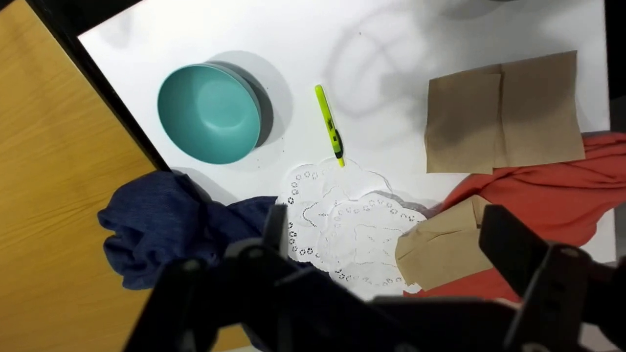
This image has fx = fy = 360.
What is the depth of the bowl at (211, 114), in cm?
59.5
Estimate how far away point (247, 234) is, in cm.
72.3
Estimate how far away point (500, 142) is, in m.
0.610
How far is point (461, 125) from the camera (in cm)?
60.8
